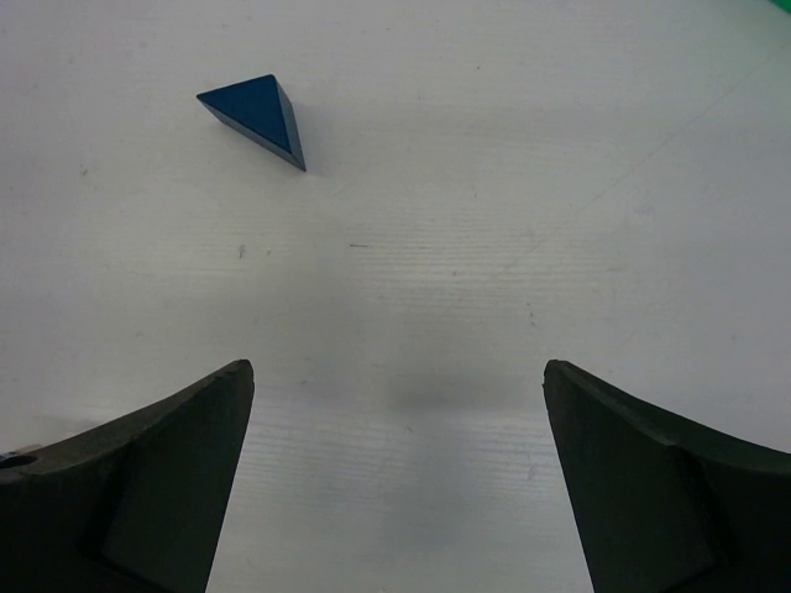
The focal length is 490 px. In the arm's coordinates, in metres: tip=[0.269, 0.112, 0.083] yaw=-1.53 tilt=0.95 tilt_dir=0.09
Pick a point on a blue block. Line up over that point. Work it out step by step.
Blue block: at (253, 105)
Where the gripper would land: (417, 353)
Gap right in the picture ≈ -0.076 m
Gap up in the picture ≈ 0.118 m
Picture right, in the arm's axes = (cos(yaw), sin(yaw)) = (cos(-1.53), sin(-1.53)) = (0.041, -0.999)
Picture up, in the arm's axes = (-sin(yaw), cos(yaw)) = (0.999, 0.041)
Move = gap right × picture right + gap up × picture up = -0.076 × (0.041, -0.999) + 0.118 × (0.999, 0.041) = (0.115, 0.081) m
Goal = tip + move = (0.269, 0.112) + (0.115, 0.081) = (0.384, 0.193) m
Length of the move = √(0.115² + 0.081²) = 0.141 m
Already lined up (within 0.02 m)? 0.141 ≥ 0.02, so no
